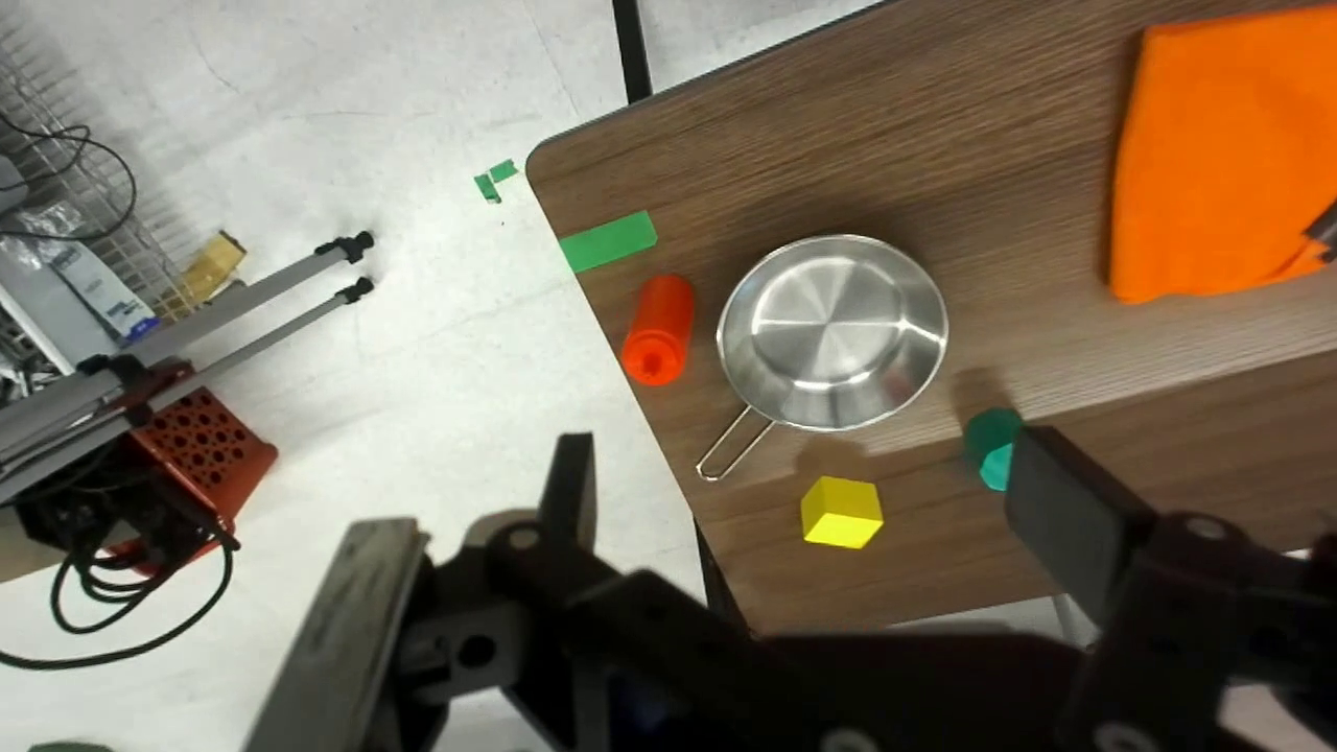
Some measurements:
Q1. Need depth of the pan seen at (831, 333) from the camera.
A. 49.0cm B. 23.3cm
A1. A

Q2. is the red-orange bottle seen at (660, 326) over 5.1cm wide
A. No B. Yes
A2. A

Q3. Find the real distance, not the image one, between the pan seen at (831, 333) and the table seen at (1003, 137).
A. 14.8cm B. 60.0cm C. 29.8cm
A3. A

